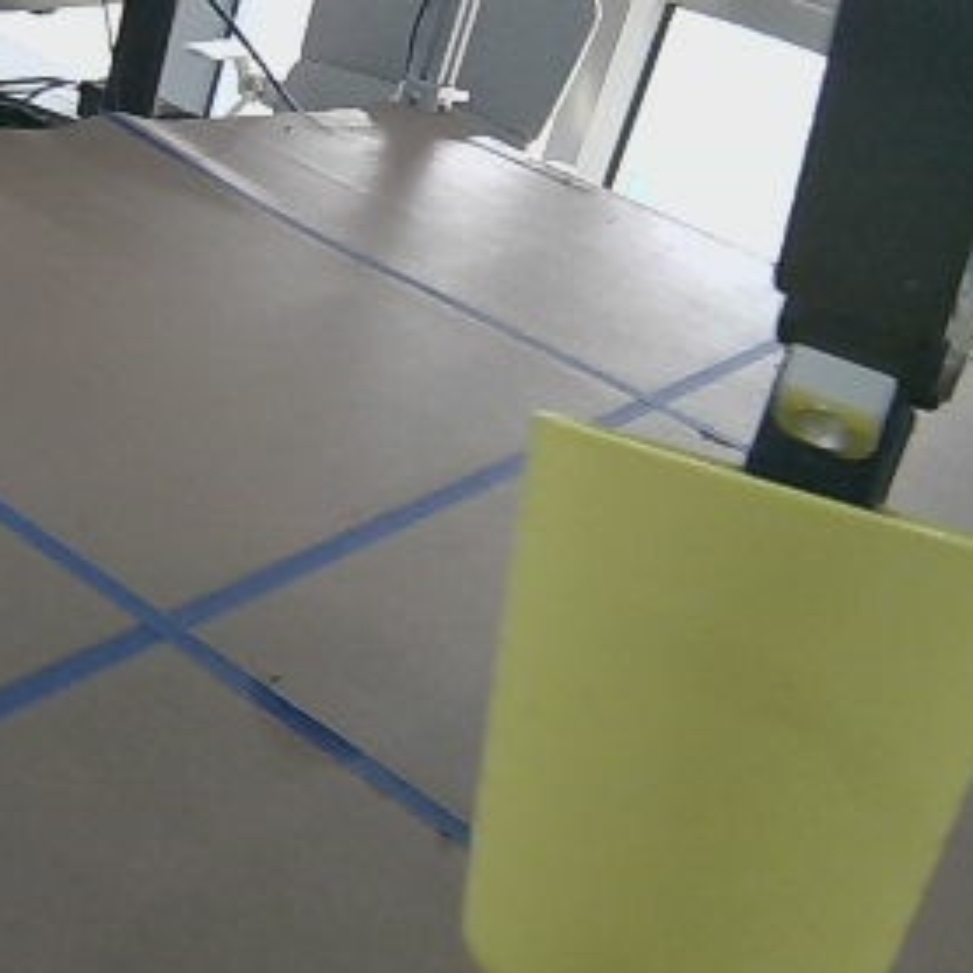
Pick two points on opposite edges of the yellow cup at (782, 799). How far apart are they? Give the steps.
Actual size ≈ 6.9 cm
Opposite edges: (491, 715), (941, 846)
Size in pixels = √((941 − 491)² + (846 − 715)²) = 469 px
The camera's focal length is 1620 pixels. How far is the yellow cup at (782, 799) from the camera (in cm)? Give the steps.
Depth = focal length × actual size / size in pixels = 1620 × 6.9 / 469 = 23.8 cm
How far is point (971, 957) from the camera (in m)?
0.482
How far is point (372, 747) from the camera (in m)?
0.499
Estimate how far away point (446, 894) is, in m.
0.444
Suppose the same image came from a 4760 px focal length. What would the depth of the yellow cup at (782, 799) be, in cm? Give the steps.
Depth = focal length × actual size / size in pixels = 4760 × 6.9 / 469 = 70.0 cm
